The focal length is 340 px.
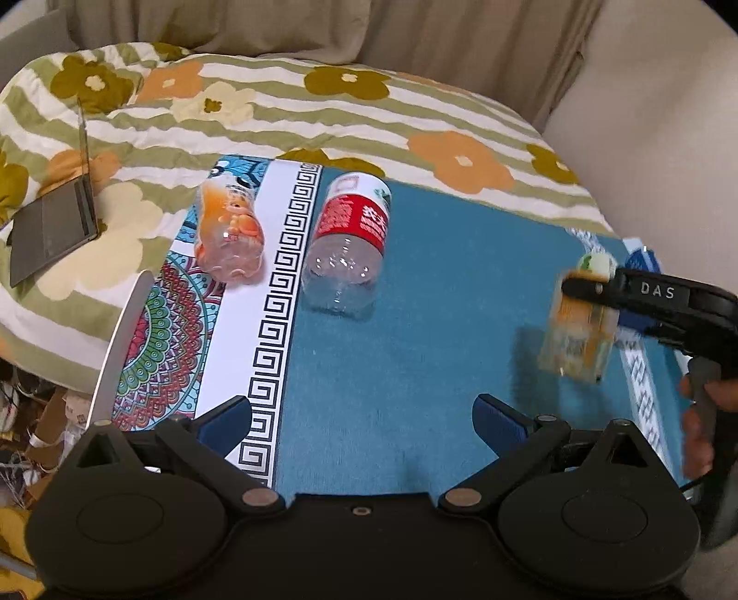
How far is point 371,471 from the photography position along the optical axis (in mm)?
231

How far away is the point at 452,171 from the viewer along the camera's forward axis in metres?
0.750

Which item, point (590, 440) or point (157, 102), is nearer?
point (590, 440)

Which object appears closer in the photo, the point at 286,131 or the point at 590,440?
the point at 590,440

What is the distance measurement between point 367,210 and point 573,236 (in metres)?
0.356

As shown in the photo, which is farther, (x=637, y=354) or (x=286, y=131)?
(x=286, y=131)

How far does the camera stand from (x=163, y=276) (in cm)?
25.9

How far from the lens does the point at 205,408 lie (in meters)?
0.226

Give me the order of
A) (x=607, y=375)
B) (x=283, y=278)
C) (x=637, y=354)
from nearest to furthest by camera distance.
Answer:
1. (x=283, y=278)
2. (x=607, y=375)
3. (x=637, y=354)

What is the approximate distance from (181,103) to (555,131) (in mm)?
1408

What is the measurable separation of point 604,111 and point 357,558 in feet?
4.706

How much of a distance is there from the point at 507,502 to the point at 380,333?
23.3 cm

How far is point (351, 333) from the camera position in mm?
282

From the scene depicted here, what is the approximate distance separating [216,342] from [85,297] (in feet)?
1.211

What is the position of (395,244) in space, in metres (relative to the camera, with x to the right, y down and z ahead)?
(0.033, -0.075, 0.340)

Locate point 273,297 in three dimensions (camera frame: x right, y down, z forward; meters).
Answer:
(-0.075, -0.019, 0.282)

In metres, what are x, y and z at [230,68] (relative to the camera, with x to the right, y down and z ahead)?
(-0.417, -0.794, 0.810)

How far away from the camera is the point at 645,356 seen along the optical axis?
13.85 inches

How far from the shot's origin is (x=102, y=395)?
0.181m

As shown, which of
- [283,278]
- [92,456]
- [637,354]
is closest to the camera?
[92,456]

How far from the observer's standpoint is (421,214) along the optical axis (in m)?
0.372

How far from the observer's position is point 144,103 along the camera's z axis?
70.0 cm

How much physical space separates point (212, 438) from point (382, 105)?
98.2cm
